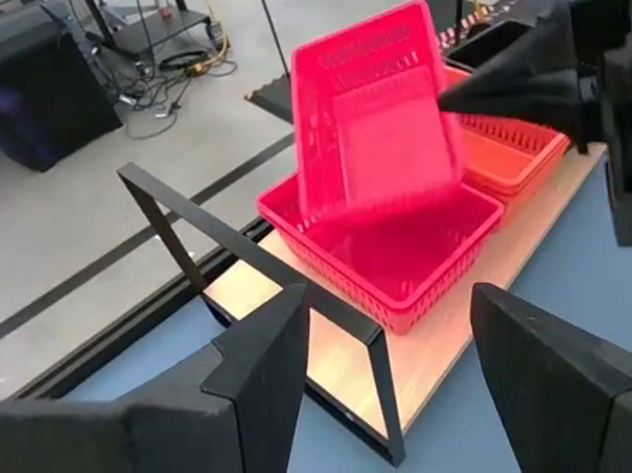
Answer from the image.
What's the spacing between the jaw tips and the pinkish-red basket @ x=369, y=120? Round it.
approximately 30 cm
